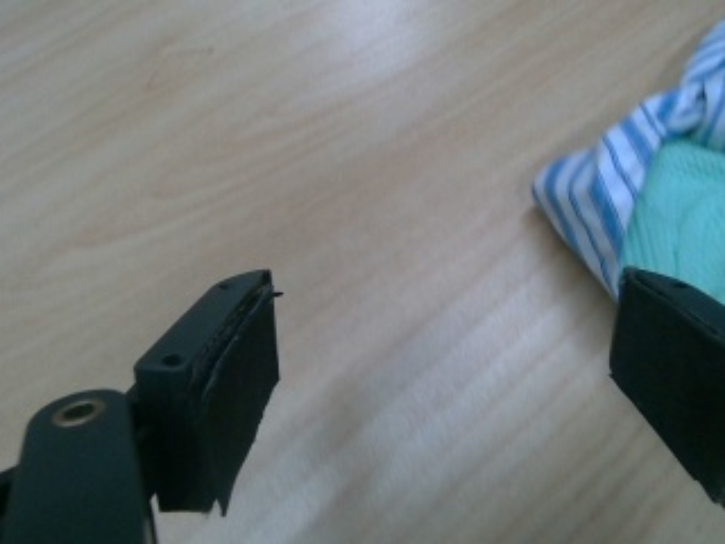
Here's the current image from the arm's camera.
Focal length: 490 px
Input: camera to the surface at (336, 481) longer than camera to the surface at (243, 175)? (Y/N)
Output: N
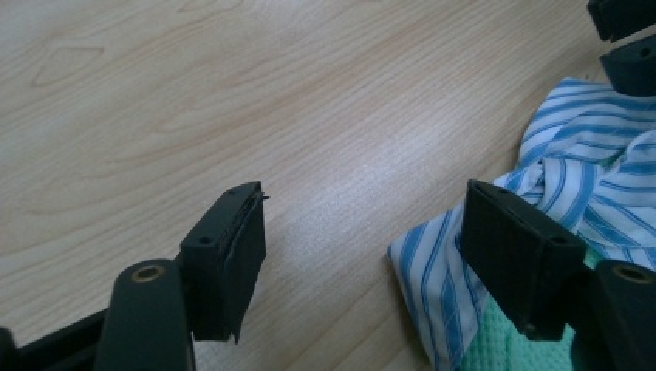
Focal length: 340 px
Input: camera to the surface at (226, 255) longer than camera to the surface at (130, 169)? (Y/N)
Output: N
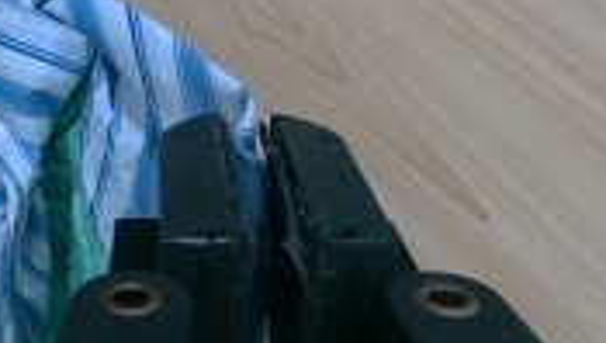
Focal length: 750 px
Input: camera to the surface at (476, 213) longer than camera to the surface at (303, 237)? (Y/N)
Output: Y
